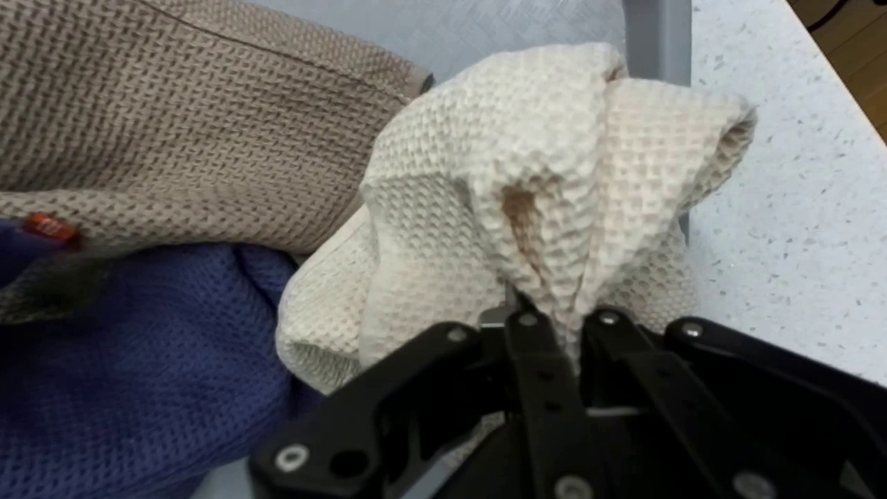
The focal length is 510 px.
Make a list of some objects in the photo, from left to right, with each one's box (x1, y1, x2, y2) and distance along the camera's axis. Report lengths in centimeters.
- beige waffle towel: [0, 0, 430, 322], 21.4 cm
- blue waffle towel: [0, 245, 319, 499], 22.8 cm
- beige waffle towel: [277, 44, 755, 392], 12.3 cm

